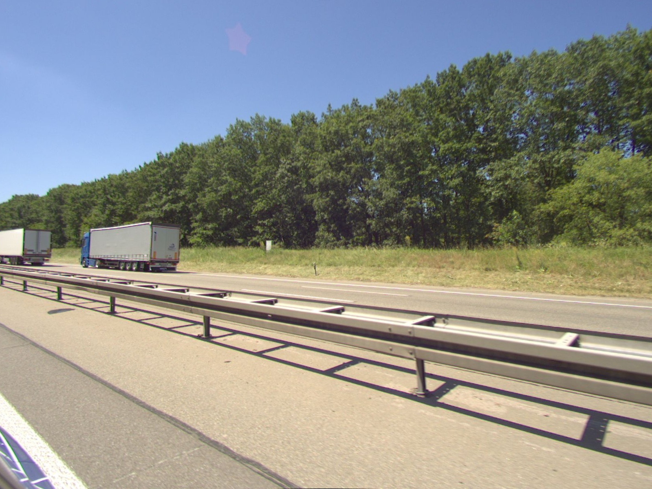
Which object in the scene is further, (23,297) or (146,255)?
(146,255)

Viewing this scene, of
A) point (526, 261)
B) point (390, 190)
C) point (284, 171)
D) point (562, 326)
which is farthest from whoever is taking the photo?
point (284, 171)

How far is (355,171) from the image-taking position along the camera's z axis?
46225 mm

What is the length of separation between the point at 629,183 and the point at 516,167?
11284 mm

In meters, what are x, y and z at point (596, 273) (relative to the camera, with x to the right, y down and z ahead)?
(13.61, 1.40, 20.38)

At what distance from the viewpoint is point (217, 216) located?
226ft

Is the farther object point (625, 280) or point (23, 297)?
point (625, 280)

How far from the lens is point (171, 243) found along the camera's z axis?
1275 inches

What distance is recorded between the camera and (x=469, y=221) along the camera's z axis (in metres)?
41.3

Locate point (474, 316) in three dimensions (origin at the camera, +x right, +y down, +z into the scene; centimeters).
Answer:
(385, 180, 1048)

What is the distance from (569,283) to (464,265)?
6.19m

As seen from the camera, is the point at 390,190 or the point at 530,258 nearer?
the point at 530,258

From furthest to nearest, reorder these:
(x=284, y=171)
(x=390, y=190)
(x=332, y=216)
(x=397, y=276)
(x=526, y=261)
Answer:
(x=284, y=171) > (x=332, y=216) > (x=390, y=190) > (x=397, y=276) > (x=526, y=261)

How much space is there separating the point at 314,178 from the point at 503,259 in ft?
111

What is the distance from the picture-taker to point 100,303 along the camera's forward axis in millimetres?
11411

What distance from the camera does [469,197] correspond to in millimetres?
44886

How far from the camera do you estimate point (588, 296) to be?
1866cm

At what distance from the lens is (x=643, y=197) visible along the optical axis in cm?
2719

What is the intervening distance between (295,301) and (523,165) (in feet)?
97.0

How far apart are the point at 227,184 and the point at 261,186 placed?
571 centimetres

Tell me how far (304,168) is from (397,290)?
36.2 meters

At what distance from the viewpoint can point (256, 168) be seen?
6548 centimetres

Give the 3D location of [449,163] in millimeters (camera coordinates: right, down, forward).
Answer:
(12510, -7969, 41036)
